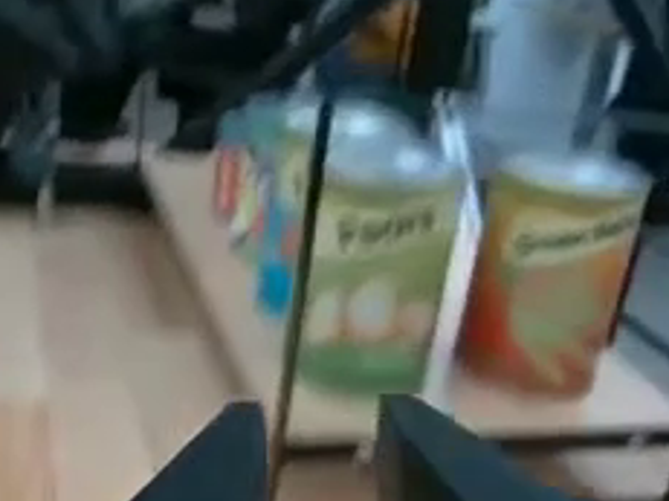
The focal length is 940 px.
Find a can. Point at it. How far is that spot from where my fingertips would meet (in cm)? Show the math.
Where the fingertips would meet: at (319, 440), depth ≈ 11.0 cm
Can: at (566, 198), depth ≈ 39.8 cm
Ahead = object depth - fingertip depth = 39.8 - 11.0 = 28.8 cm
Right of the fingertips ≈ 13.2 cm
Down from the fingertips ≈ -5.2 cm
Distance = √(ahead² + right² + down²) = √(28.8² + 13.2² + (-5.2)²) = 32.1 cm
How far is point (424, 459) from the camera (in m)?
0.086
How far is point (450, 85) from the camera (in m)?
0.786
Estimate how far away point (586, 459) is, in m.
0.435
